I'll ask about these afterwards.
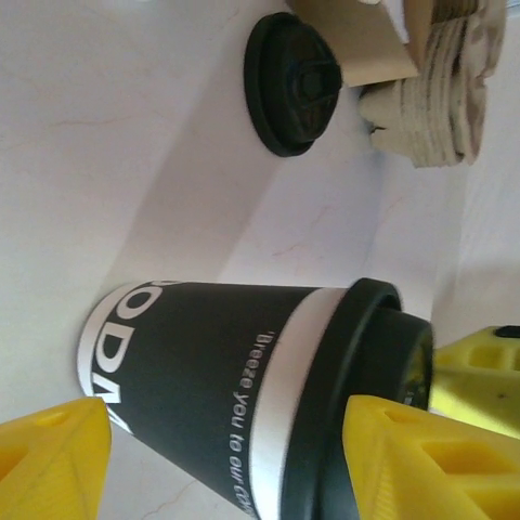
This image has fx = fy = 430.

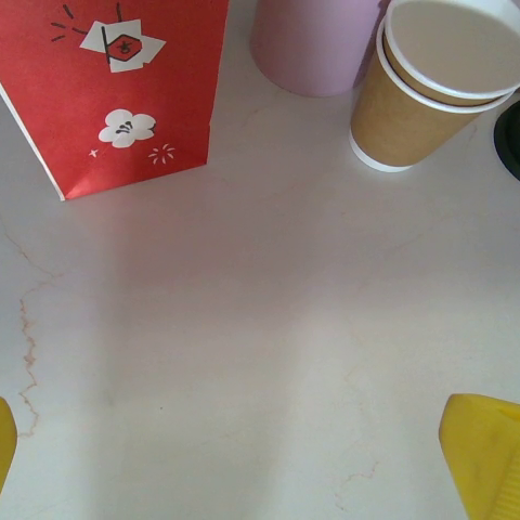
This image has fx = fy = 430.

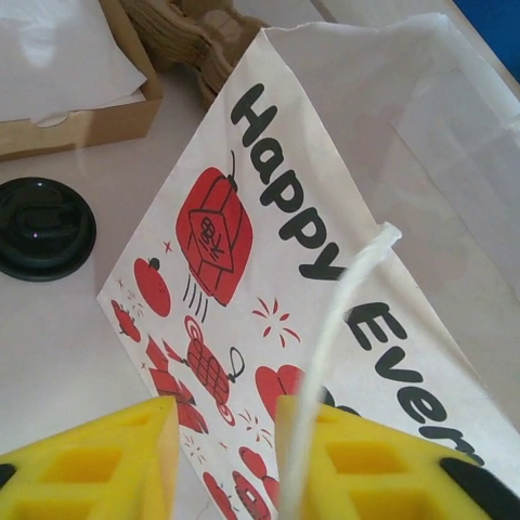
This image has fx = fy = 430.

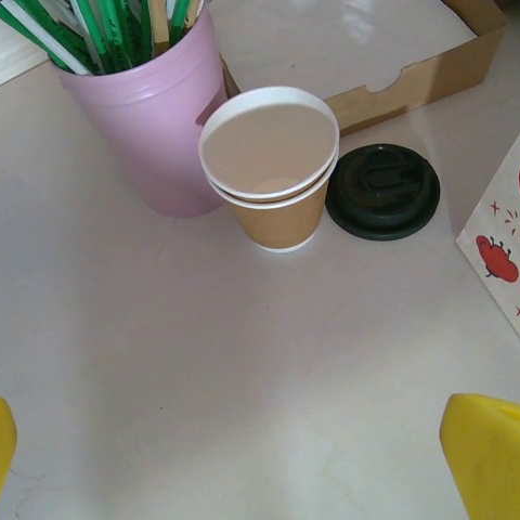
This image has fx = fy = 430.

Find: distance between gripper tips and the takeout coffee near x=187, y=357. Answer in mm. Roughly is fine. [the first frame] 41 millimeters away.
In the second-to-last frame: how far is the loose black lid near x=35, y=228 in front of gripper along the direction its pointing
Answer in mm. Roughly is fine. 230 millimeters ahead.
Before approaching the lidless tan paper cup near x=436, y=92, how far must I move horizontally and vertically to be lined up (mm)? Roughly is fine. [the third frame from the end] Move the gripper 116 millimeters right and 54 millimeters up.
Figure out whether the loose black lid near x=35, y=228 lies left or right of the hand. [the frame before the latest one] The answer is left.
